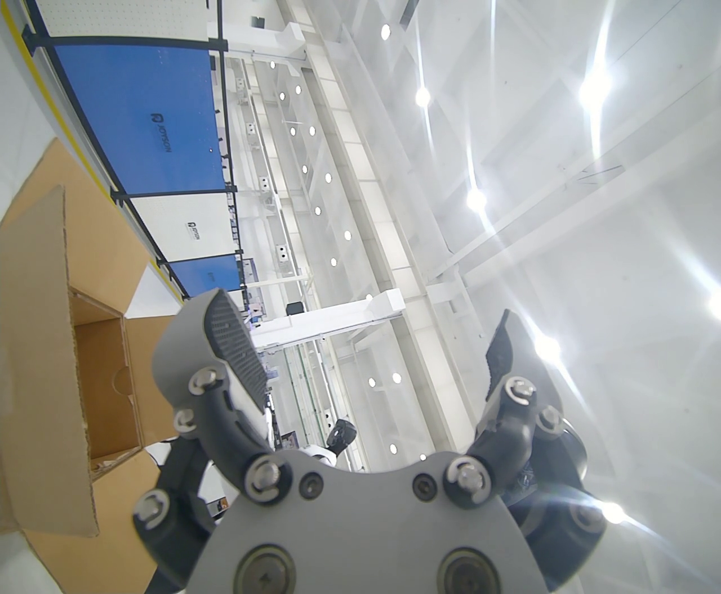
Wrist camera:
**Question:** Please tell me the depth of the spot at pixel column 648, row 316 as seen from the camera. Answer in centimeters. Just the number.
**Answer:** 247.9

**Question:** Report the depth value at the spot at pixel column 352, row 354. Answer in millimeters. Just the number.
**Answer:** 7094

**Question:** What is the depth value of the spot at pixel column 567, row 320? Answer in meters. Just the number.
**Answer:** 3.154

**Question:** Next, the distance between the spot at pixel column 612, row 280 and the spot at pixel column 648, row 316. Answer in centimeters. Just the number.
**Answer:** 48.4

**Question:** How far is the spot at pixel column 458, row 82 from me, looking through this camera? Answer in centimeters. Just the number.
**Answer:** 361.5

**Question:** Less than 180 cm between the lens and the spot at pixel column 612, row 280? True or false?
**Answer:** False

